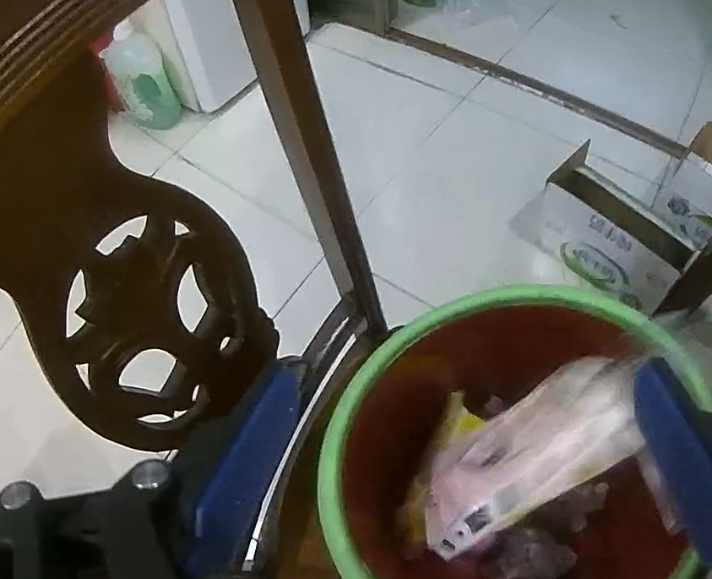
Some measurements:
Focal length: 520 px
### Tell me the distance from the viewpoint to the spot at pixel 211,532.
From where the picture was taken, the spot at pixel 211,532 is about 3.1 inches away.

### Can you see whether the spot at pixel 227,269 or the spot at pixel 116,105 is farther from the camera?
As for the spot at pixel 227,269 and the spot at pixel 116,105, the farther away is the spot at pixel 116,105.

### More than 30 inches between the camera and the spot at pixel 681,62? Return a boolean.
true

